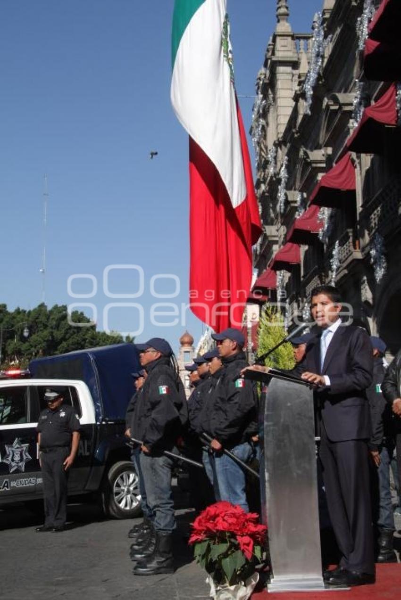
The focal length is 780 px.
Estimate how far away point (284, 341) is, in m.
5.457
